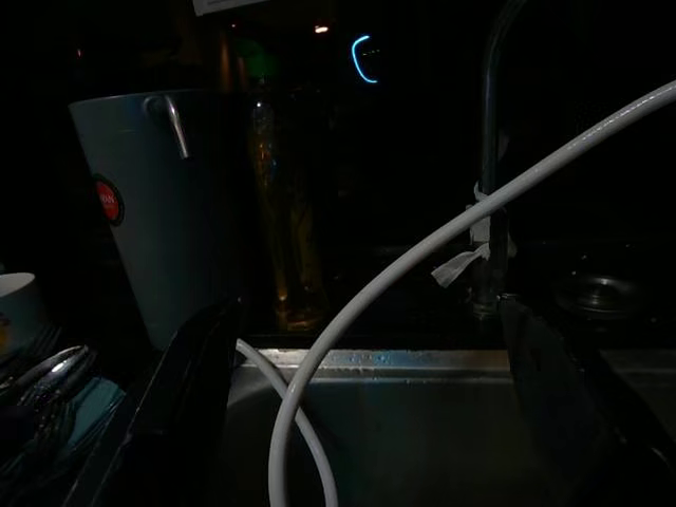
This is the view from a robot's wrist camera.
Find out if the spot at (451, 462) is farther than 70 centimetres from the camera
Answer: no
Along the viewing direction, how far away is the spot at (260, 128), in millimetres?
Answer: 375 millimetres
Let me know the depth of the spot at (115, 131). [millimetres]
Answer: 340 millimetres
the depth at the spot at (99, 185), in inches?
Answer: 14 inches
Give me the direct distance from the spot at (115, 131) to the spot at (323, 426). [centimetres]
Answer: 32 centimetres
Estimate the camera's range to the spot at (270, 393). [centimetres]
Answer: 40 centimetres
